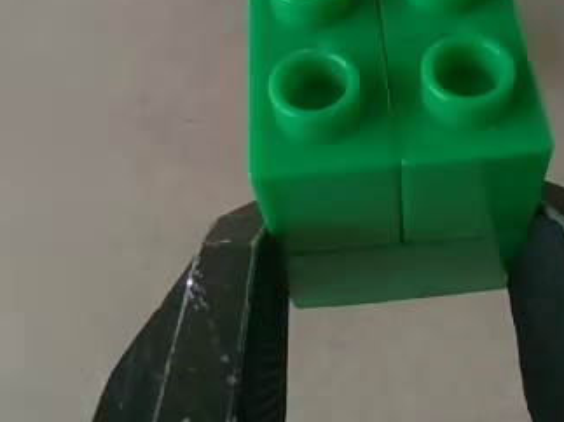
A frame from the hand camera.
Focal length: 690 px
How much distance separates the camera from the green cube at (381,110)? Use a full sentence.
Measured from the camera, the green cube at (381,110) is 7.9 cm away.
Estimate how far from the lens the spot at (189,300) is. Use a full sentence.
The z-distance from the camera to the spot at (189,300) is 7.4 cm.
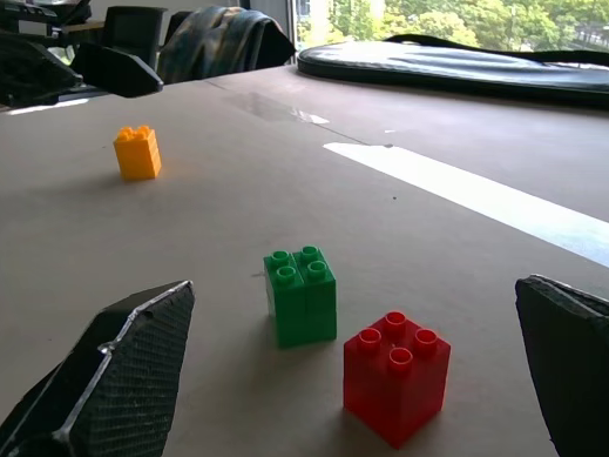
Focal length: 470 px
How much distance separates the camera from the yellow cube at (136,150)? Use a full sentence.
Measured from the camera, the yellow cube at (136,150) is 41.1 cm away.
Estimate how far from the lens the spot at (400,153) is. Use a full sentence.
The z-distance from the camera to the spot at (400,153) is 44.6 cm.
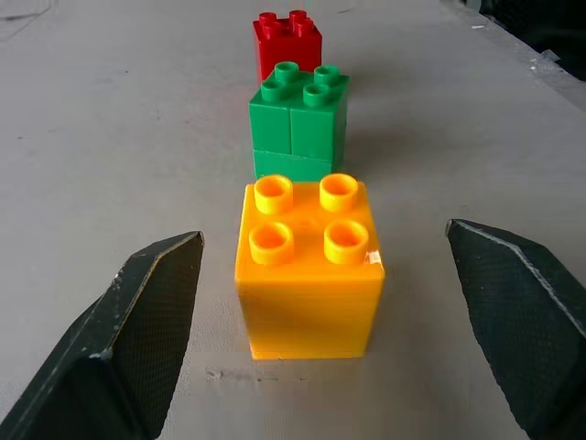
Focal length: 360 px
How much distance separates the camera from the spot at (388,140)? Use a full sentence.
Measured from the camera, the spot at (388,140) is 17.2 cm away.
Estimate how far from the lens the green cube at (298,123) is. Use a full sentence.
The z-distance from the camera to the green cube at (298,123) is 13.0 cm.
